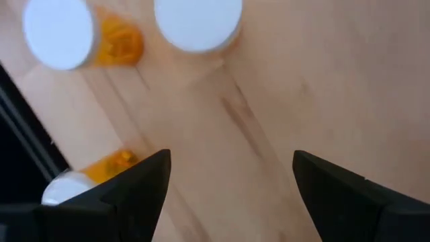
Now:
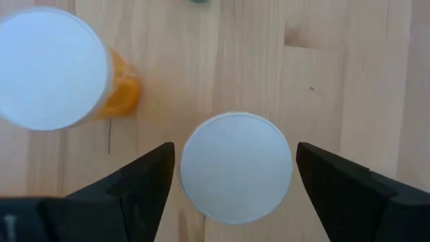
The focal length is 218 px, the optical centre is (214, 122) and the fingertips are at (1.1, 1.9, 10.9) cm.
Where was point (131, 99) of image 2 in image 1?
[135, 48]
